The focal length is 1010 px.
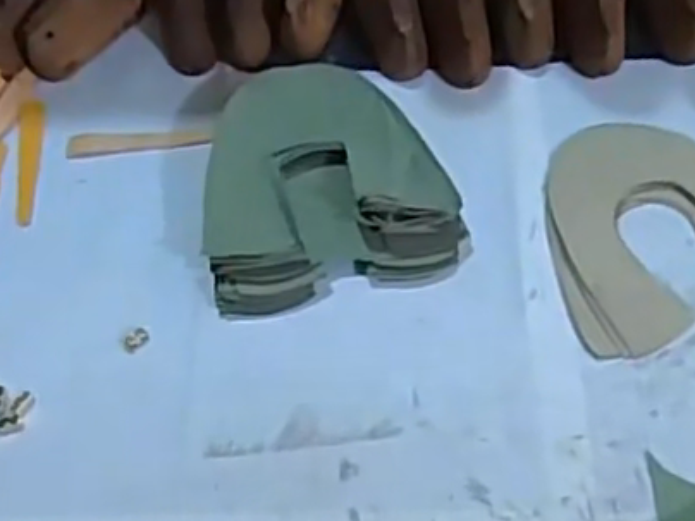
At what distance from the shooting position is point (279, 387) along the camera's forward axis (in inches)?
25.74

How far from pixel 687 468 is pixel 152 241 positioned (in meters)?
0.389

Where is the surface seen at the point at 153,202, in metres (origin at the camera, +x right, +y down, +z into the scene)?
(-0.144, -0.043, 0.748)

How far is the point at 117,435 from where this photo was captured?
0.642 metres

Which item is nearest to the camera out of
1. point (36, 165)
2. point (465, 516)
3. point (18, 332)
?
point (465, 516)

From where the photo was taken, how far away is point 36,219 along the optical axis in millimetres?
746

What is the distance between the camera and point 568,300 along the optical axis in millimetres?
675

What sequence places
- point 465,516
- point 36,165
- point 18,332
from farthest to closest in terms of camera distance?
1. point 36,165
2. point 18,332
3. point 465,516

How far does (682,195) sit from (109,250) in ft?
1.341

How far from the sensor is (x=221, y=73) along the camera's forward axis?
80.8cm

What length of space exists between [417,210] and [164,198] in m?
0.204

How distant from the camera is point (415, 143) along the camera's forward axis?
0.714m

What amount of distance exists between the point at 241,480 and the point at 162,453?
54 mm

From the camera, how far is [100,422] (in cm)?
64.9

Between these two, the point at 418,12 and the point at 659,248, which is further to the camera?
the point at 418,12

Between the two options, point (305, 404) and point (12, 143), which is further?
point (12, 143)

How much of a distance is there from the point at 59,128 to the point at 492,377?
39.1cm

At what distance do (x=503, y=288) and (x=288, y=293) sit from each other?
145 millimetres

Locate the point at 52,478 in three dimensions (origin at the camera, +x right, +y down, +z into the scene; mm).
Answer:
(-183, 136, 632)

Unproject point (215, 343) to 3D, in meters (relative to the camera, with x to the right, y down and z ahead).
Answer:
(-0.087, 0.055, 0.673)

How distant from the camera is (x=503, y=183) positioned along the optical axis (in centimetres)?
73.0

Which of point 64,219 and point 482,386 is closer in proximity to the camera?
point 482,386

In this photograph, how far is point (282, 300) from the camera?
2.240 feet
